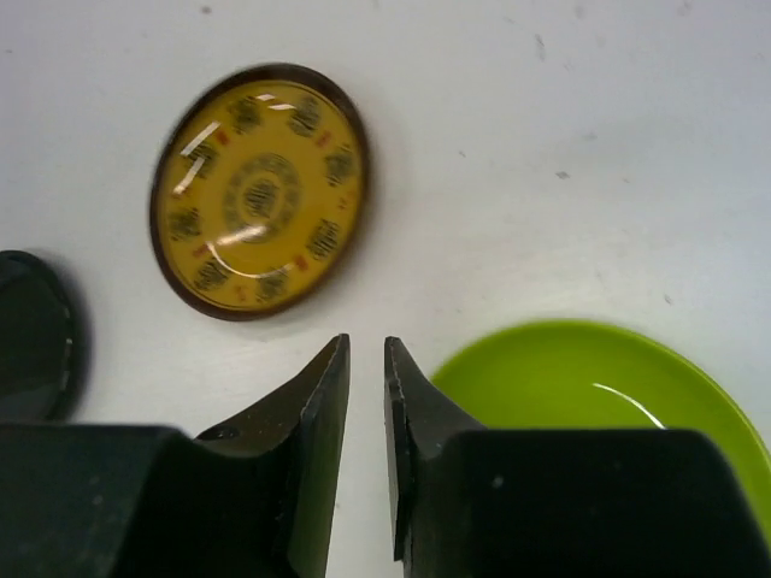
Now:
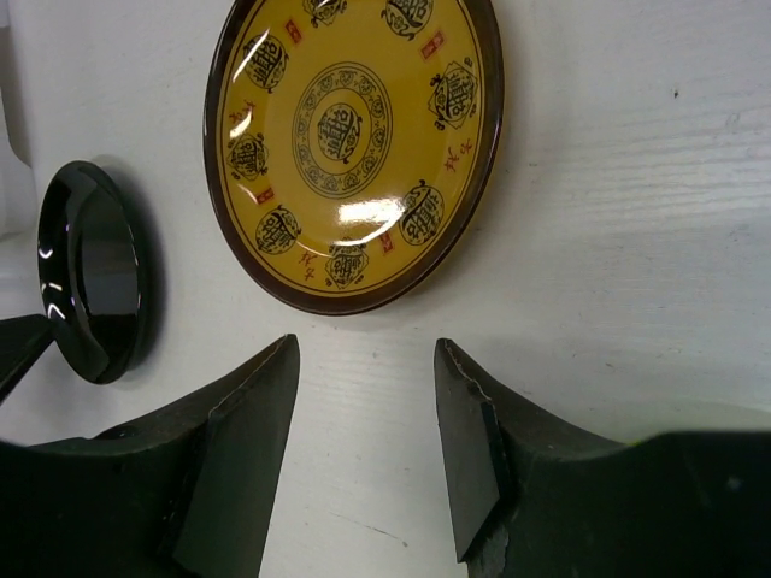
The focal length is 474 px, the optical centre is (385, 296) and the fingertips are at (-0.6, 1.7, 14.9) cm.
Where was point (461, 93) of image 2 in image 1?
[345, 163]
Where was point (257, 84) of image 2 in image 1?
[192, 174]
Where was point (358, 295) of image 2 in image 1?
[282, 303]
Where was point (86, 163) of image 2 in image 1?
[19, 252]
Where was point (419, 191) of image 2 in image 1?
[322, 226]
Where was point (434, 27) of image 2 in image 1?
[323, 129]
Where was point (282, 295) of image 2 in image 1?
[221, 316]
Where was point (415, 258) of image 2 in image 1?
[323, 269]
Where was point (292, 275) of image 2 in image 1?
[227, 301]
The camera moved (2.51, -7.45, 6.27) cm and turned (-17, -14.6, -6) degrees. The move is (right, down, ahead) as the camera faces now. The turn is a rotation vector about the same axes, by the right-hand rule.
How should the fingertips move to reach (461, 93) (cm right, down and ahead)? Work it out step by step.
In image 1: (345, 163)
Lens distortion: small
Without the rotation = (345, 163) rotated by (17, 14.6, 6) degrees = (495, -10)
Parallax in y = -10 - 93 = -103 px
Pixels from centre = -10 - 296 = -306 px
Depth = (focal length × move down - pixels from centre × move ahead) / parallax = (474 × (-7.45) - (-306) × 6.27) / (-103) = (-3531.3 - (-1918.62)) / (-103) = -1612.68 / (-103) = 15.7 cm
Right of the camera = (x - centre x) × depth / focal length = (461 - 385) × 15.7 / 474 = 2.5 cm
Down from the camera = (y - centre y) × depth / focal length = (93 - 296) × 15.7 / 474 = -6.7 cm
Offset = (right, down, depth) - fingertips = (2.5, -6.7, 15.7) - (-0.6, 1.7, 14.9) = (3.1, -8.4, 0.8) cm
Between the fingers? no
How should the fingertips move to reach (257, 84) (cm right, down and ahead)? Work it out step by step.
In image 1: (192, 174)
Lens distortion: small
Without the rotation = (192, 174) rotated by (17, 14.6, 6) degrees = (329, 6)
Parallax in y = 6 - 84 = -78 px
Pixels from centre = 6 - 296 = -290 px
Depth = (focal length × move down - pixels from centre × move ahead) / parallax = (474 × (-7.45) - (-290) × 6.27) / (-78) = (-3531.3 - (-1818.3)) / (-78) = -1713 / (-78) = 22.0 cm
Right of the camera = (x - centre x) × depth / focal length = (257 - 385) × 22.0 / 474 = -5.9 cm
Down from the camera = (y - centre y) × depth / focal length = (84 - 296) × 22.0 / 474 = -9.8 cm
Offset = (right, down, depth) - fingertips = (-5.9, -9.8, 22.0) - (-0.6, 1.7, 14.9) = (-5.3, -11.5, 7.1) cm
Between the fingers? no
